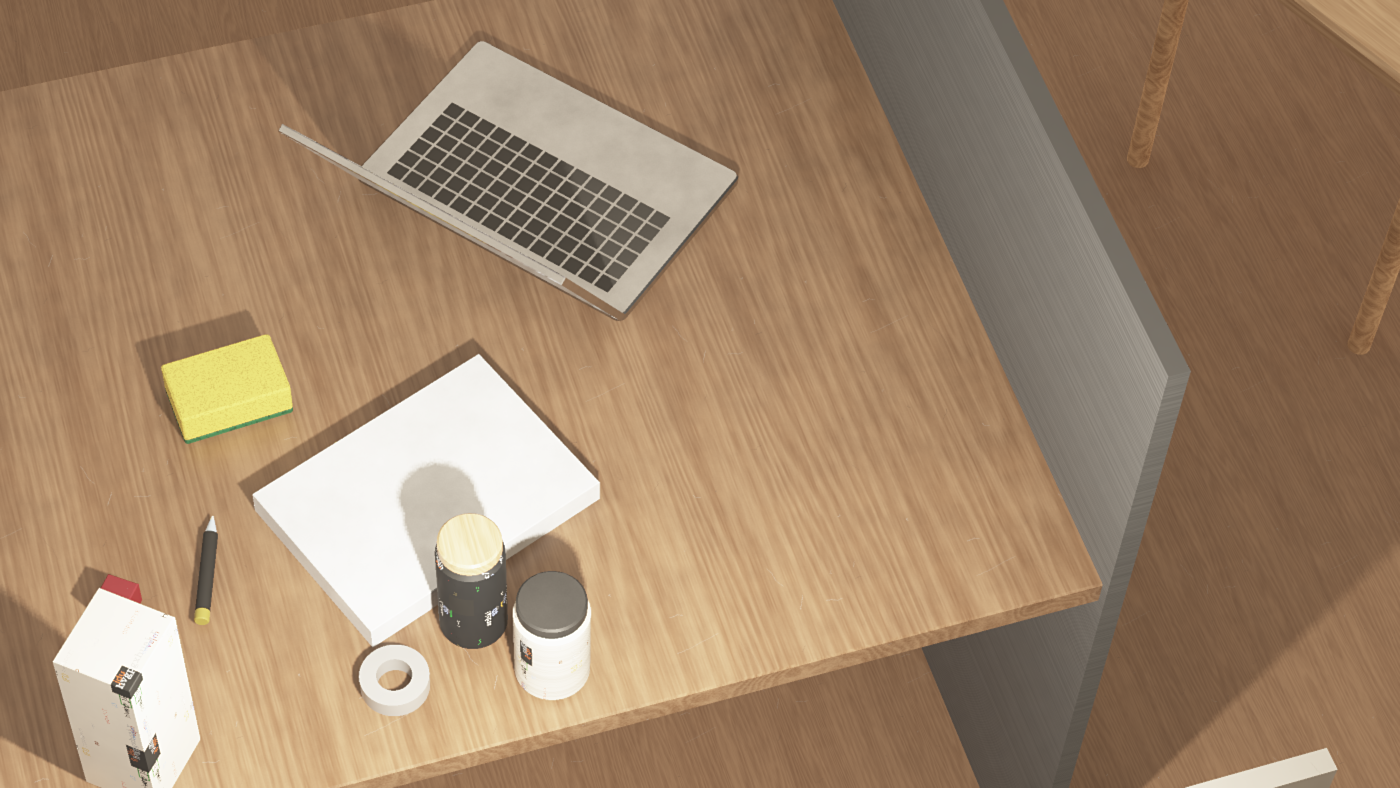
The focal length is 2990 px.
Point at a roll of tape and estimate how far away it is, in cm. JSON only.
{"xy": [403, 696], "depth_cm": 261.0}
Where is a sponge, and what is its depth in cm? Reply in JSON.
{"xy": [227, 388], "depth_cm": 276.6}
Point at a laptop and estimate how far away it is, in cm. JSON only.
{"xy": [545, 179], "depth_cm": 295.7}
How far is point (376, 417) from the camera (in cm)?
276.8
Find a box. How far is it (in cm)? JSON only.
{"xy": [417, 484], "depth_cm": 272.6}
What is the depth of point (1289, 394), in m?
3.62
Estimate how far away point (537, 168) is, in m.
2.96
